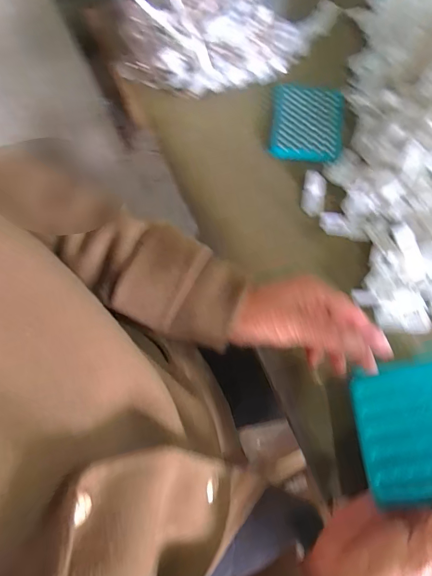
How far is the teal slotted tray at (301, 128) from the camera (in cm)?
52.8
